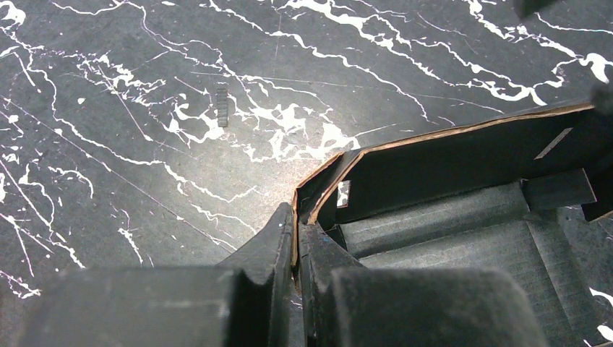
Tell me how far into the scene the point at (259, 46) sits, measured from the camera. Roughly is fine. The depth is 9 inches.
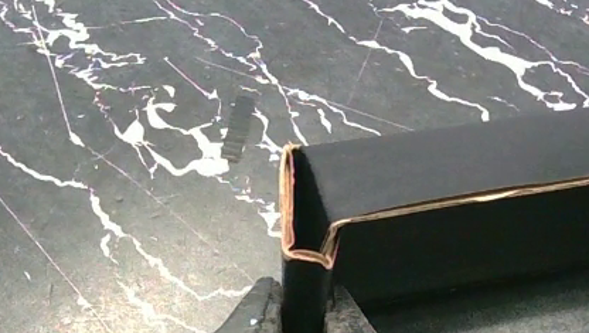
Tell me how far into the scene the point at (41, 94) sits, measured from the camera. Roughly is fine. The depth is 9 inches.
